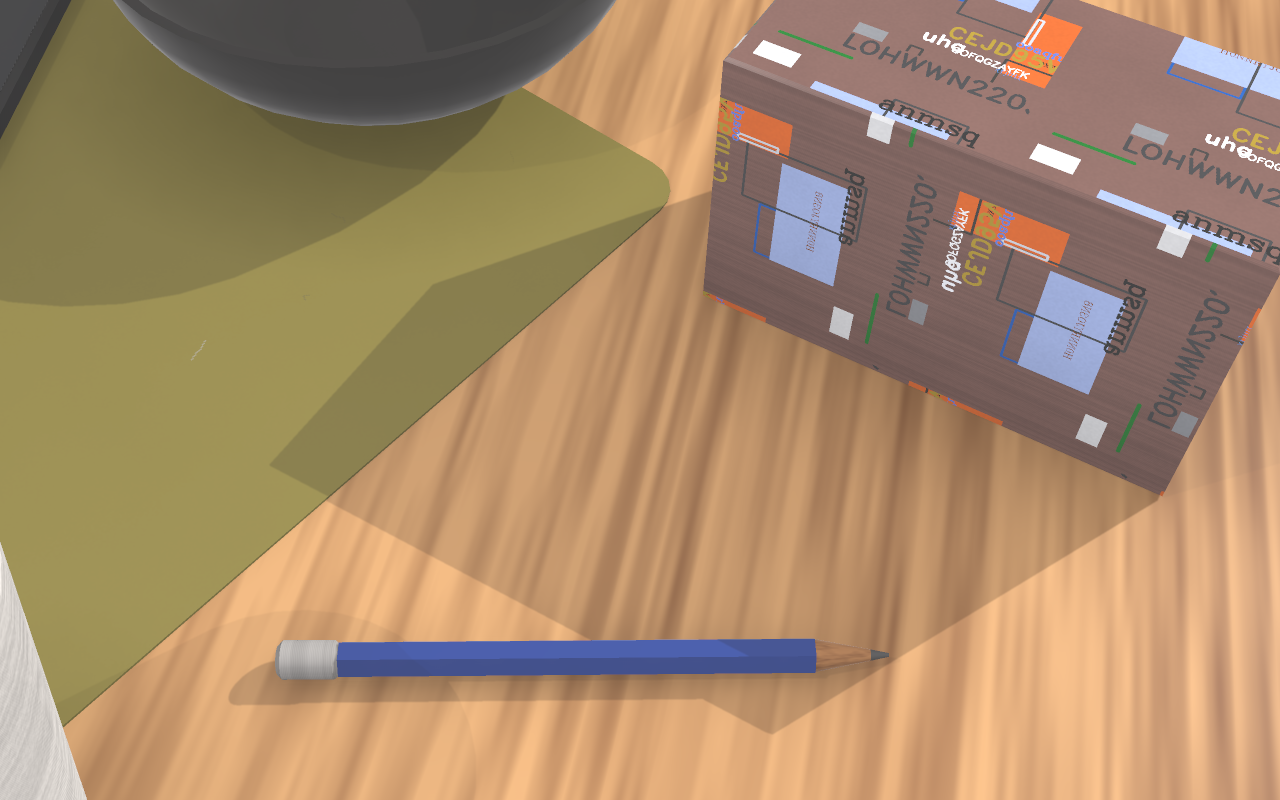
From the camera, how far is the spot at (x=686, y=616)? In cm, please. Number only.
31.8
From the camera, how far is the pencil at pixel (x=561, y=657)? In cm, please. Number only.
30.3
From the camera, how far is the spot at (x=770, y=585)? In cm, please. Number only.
32.3
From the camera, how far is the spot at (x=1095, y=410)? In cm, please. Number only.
33.1
